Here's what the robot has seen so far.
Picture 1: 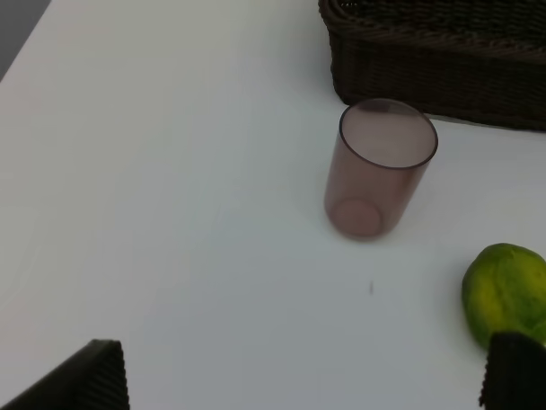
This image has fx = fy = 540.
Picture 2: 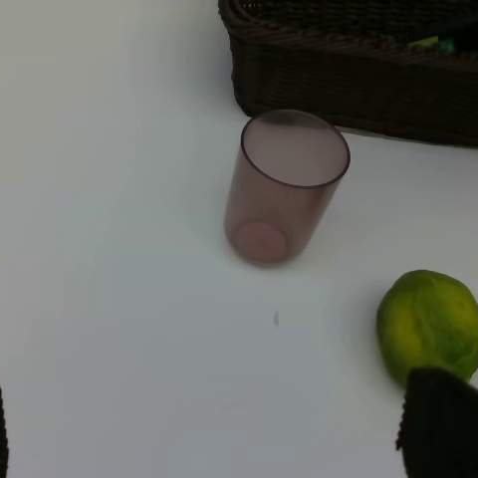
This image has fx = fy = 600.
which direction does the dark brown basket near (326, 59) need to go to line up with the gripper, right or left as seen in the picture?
left
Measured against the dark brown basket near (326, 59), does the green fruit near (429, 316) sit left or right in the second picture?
right
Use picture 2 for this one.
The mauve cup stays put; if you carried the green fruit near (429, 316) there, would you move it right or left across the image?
left
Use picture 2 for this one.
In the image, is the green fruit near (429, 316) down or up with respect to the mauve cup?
down
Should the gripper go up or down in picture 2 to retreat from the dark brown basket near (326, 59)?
down
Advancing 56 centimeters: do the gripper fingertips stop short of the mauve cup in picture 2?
no
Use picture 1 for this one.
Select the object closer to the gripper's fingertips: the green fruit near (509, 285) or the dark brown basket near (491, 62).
the green fruit
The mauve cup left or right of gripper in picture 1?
right
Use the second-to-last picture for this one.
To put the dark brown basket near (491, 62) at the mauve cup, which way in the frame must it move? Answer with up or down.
down
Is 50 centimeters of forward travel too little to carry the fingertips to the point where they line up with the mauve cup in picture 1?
no
